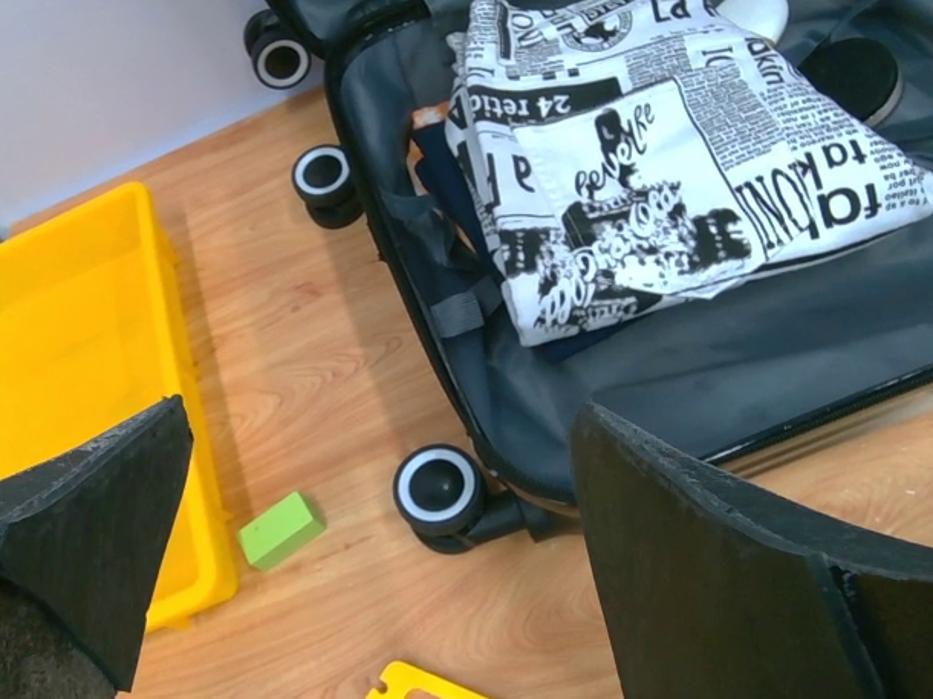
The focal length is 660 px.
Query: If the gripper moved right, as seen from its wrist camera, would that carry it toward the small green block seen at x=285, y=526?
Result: no
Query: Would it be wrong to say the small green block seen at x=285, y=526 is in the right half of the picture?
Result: yes
